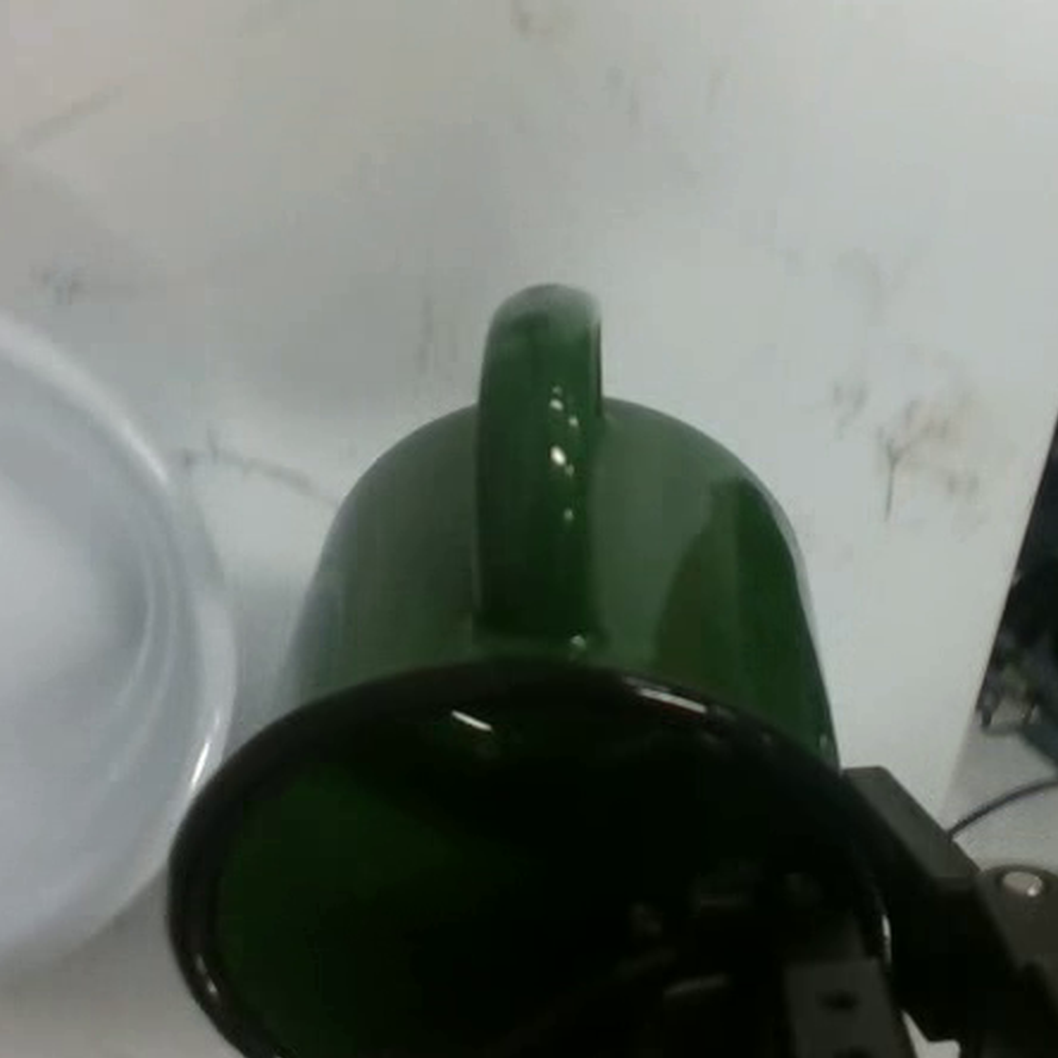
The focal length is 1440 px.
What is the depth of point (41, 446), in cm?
33.9
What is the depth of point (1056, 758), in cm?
86.3
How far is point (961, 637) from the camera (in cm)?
38.1
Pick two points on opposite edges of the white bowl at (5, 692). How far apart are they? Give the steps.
True size ≈ 12.0 cm
Edge pixels: (48, 349), (48, 951)
Apparent size = 951 − 349 = 602 px
